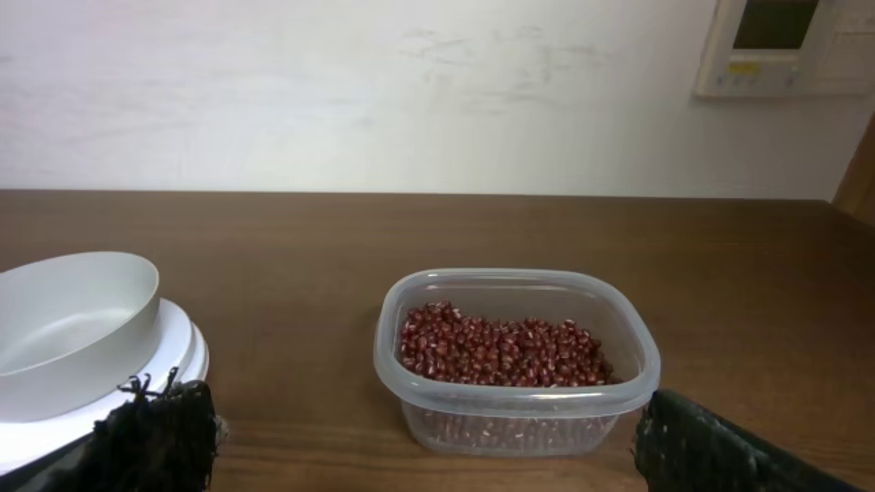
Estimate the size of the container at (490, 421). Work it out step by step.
True size ≈ 15.6 cm
Edge pixels: (375, 362), (659, 362)
Size in the image = 659 - 375 = 284 px
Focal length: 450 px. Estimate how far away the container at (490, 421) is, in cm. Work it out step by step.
Depth = focal length · true size / size in the image = 450 · 15.6 / 284 = 24.7 cm
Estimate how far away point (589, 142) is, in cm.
59.4
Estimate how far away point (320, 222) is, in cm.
55.1
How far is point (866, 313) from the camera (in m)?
0.40
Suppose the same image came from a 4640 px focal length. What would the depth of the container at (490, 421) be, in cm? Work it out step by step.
Depth = focal length · true size / size in the image = 4640 · 15.6 / 284 = 254.9 cm
